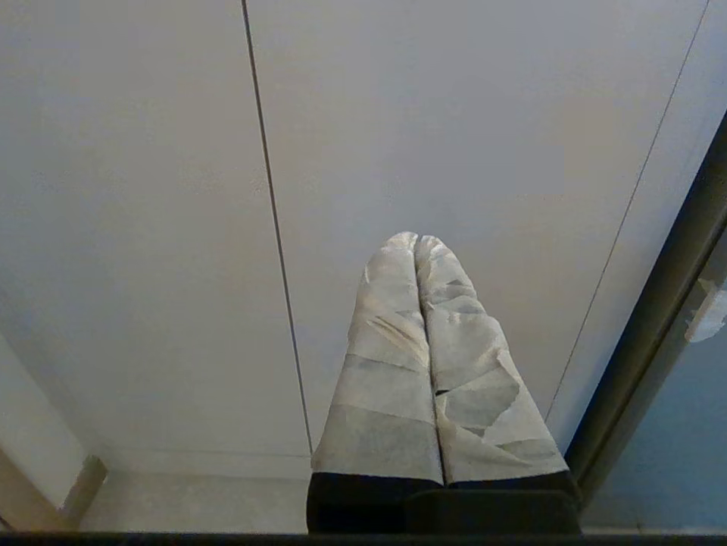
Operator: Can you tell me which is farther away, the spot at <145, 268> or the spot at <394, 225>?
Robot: The spot at <145, 268> is the more distant one.
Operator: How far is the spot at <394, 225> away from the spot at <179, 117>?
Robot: It comes to 33.6 cm.
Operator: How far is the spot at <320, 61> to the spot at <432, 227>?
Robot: approx 27.8 cm
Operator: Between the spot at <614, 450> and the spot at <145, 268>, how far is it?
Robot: Straight line: 92.4 cm.
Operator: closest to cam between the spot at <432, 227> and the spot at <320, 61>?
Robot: The spot at <320, 61> is closer.
